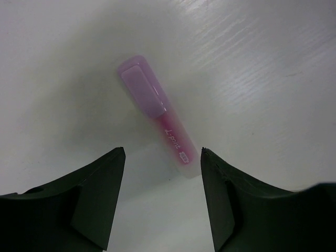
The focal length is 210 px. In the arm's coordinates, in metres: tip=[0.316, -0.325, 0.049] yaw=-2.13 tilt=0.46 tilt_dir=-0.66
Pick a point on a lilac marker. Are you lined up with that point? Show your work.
Lilac marker: pixel (158, 118)
Going straight down, the gripper lands at: (160, 137)
Offset right in the image ≈ -0.001 m
Offset up in the image ≈ 0.018 m
Image right, in the arm's axes = (cos(yaw), sin(yaw)) = (cos(-2.13), sin(-2.13)) = (-0.531, -0.848)
Image up, in the arm's axes = (-sin(yaw), cos(yaw)) = (0.848, -0.531)
Move = offset right * image right + offset up * image up = -0.001 * (-0.531, -0.848) + 0.018 * (0.848, -0.531) = (0.016, -0.009) m
New position = tip + move = (0.316, -0.325) + (0.016, -0.009) = (0.332, -0.334) m
Distance to move = sqrt(0.016^2 + (-0.009)^2) = 0.018 m
Lined up (within 0.02 m)? 0.018 < 0.02, so yes
